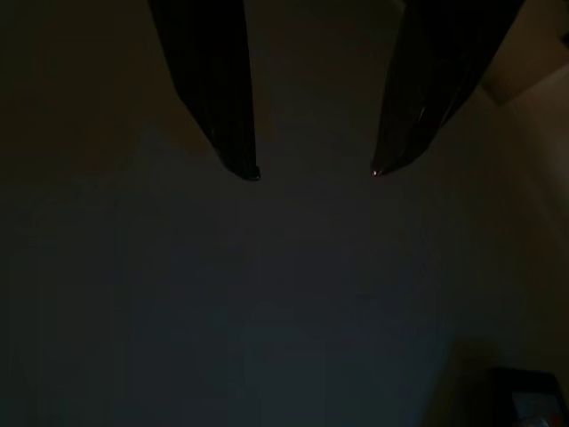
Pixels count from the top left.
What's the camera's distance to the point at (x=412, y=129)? It's about 8.3 cm away.
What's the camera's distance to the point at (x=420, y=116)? It's about 7.8 cm away.
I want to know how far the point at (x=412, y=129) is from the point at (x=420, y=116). About 0.5 cm apart.
